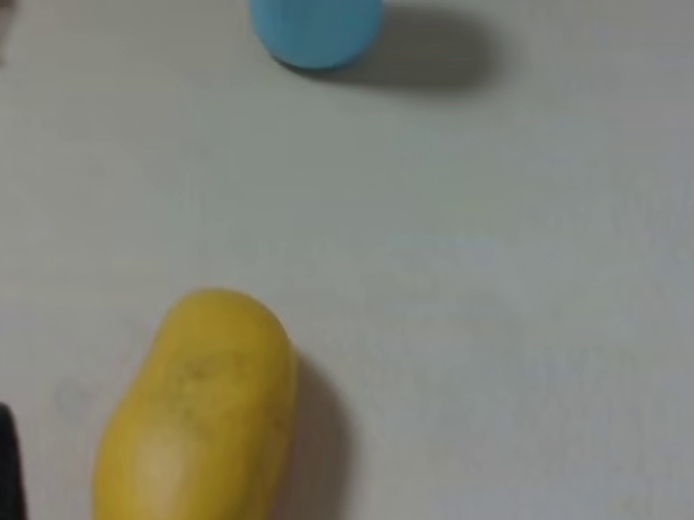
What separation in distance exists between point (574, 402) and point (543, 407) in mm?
13

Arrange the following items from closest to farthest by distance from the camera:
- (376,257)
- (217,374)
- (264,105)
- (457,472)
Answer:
(217,374), (457,472), (376,257), (264,105)

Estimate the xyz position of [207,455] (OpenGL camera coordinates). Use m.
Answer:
(-0.045, -0.063, -0.347)

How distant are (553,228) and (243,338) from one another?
6.70 inches

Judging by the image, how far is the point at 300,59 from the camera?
0.52 metres

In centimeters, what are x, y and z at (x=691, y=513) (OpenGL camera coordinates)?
(13.0, -9.5, -39.9)

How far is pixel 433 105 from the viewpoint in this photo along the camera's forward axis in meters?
0.52

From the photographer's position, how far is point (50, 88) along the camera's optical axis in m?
0.52

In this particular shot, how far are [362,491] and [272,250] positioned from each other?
0.12m

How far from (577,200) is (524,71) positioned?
0.290ft

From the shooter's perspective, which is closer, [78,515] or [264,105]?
[78,515]

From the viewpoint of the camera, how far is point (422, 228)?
0.48 meters

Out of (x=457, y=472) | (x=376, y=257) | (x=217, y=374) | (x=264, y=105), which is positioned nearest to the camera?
(x=217, y=374)

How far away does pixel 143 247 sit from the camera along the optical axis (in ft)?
1.53

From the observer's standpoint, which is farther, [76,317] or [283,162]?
[283,162]

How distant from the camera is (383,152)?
0.50m

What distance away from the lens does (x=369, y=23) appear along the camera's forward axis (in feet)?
1.72

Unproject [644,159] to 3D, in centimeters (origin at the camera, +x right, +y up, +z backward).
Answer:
(14.5, 4.9, -50.5)

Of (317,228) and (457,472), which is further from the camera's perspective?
(317,228)

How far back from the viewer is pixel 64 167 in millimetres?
492

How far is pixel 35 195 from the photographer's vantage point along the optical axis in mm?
482

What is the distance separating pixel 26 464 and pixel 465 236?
20.5cm

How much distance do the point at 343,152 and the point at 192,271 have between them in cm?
9.7
